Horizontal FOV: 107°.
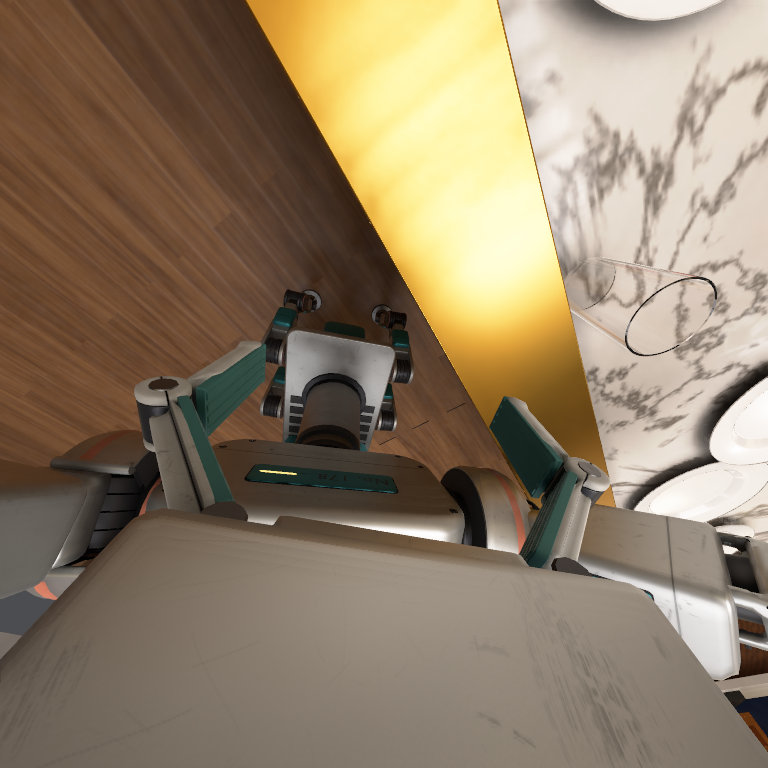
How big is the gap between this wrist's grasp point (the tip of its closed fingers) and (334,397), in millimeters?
593

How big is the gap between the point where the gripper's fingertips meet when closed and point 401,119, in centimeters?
20.4

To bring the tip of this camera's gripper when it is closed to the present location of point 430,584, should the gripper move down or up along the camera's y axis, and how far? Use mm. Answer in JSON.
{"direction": "down", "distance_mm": 30}

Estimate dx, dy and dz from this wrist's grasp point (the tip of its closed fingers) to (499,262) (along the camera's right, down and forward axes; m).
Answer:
(0.112, -0.121, 0.100)

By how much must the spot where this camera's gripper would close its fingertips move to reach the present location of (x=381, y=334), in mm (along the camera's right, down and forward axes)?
(-13, -243, 1188)

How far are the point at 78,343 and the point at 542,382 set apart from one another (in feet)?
6.130

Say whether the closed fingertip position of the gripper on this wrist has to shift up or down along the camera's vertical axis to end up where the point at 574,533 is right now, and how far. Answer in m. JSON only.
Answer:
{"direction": "down", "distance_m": 0.048}

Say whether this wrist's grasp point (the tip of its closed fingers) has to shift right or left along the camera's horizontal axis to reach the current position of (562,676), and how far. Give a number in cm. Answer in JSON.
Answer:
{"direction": "right", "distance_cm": 2.4}

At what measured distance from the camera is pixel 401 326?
1002mm

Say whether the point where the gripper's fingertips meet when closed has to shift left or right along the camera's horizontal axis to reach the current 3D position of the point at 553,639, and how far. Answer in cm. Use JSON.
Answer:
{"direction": "right", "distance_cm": 2.5}

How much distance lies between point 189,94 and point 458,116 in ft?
3.789

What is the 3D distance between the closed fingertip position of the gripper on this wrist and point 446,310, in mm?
162

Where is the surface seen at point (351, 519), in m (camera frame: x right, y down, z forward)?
(-0.039, 0.161, 0.333)

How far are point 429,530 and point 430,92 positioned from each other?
419 millimetres

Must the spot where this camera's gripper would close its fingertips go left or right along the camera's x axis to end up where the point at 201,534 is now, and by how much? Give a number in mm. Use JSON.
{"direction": "left", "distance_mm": 30}

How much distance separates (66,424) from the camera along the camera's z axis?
1.545 meters

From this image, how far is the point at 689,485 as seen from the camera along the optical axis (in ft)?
1.922

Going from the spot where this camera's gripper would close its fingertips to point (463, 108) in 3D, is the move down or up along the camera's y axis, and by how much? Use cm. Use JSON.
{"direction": "up", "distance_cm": 20.8}

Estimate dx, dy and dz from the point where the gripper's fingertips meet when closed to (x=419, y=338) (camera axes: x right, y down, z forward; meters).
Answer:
(0.175, -0.228, 1.213)

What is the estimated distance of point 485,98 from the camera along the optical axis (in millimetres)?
206
